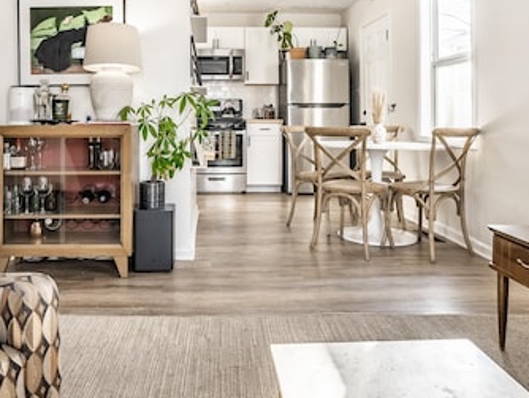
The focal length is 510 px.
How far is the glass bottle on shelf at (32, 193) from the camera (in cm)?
333.8
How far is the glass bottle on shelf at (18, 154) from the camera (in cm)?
330.2
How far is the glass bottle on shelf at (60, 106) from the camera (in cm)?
343.2
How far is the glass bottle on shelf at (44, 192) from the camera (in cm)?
335.2
